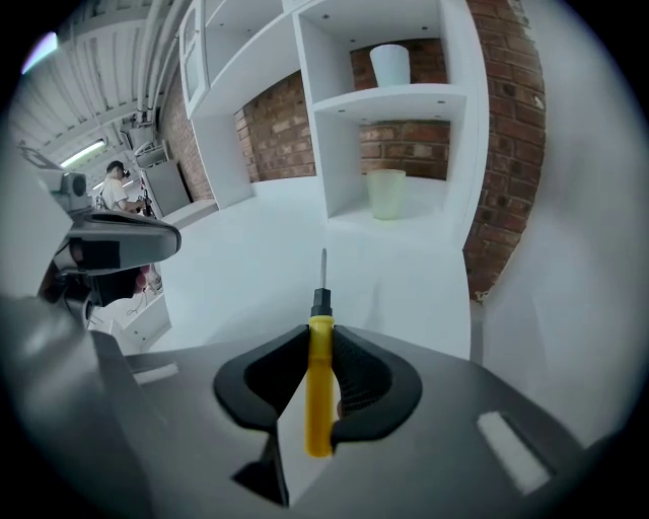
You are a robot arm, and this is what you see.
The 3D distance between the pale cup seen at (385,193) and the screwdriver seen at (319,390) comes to twelve inches.
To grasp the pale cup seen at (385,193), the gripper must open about three inches.
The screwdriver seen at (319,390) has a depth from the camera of three inches.
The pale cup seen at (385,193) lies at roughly eleven inches from the camera.
